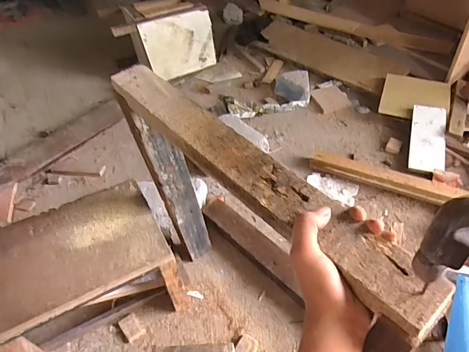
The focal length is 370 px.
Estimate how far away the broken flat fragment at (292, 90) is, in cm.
134.9
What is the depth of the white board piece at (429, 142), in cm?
116.0
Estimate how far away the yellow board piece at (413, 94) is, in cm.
129.0
